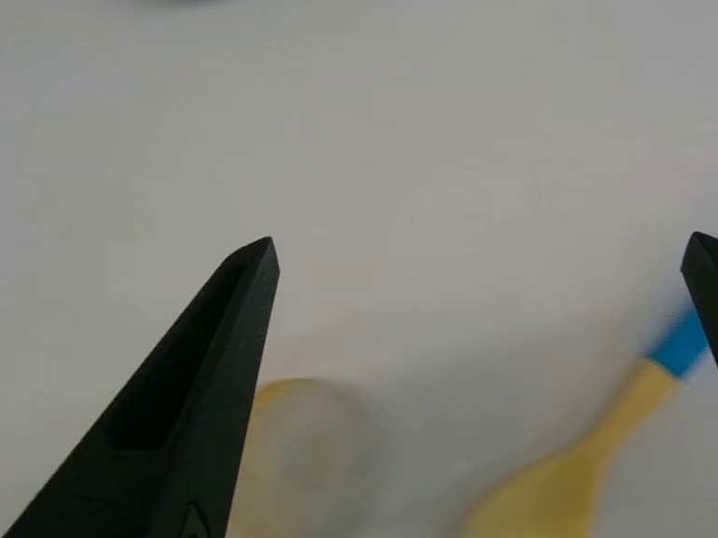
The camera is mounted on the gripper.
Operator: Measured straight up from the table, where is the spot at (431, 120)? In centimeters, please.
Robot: About 0.0 centimeters.
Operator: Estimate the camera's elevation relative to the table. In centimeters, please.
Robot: About 23.4 centimeters.
